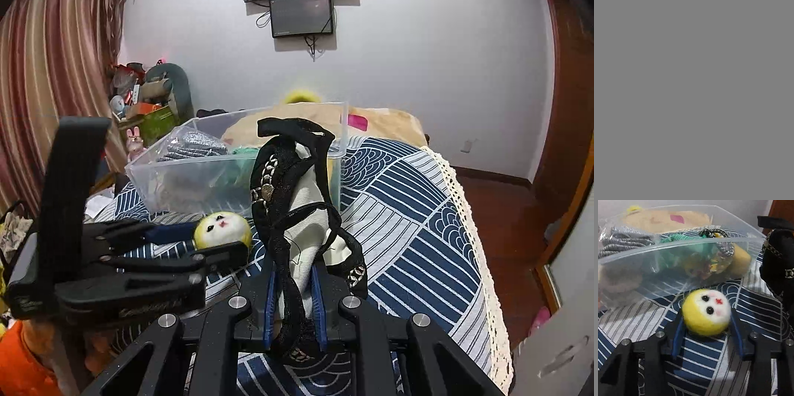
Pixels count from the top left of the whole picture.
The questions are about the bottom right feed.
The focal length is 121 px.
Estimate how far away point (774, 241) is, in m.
0.087
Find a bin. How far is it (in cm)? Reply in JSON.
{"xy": [661, 247], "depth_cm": 8.9}
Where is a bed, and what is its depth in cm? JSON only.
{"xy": [610, 331], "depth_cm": 9.6}
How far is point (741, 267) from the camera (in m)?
0.163
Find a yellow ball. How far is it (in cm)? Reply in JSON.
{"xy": [707, 314], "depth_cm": 9.9}
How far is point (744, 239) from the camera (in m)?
0.122
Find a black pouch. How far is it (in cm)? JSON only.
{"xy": [784, 260], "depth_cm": 8.3}
